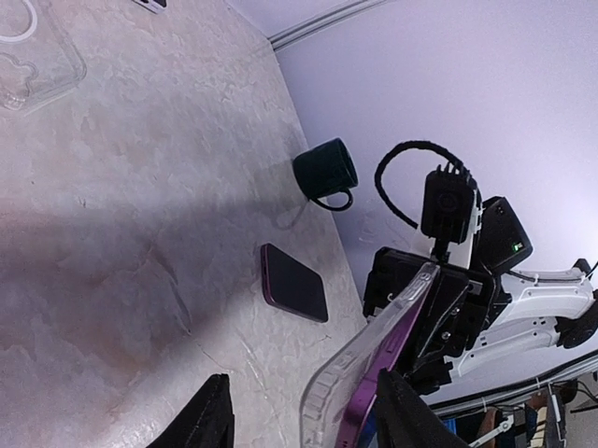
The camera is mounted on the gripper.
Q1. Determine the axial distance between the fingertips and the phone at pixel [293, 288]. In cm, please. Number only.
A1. 25.0

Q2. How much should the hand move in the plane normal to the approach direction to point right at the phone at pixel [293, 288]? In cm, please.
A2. 0.7 to the left and 15.0 down

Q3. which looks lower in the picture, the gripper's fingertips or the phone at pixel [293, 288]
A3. the gripper's fingertips

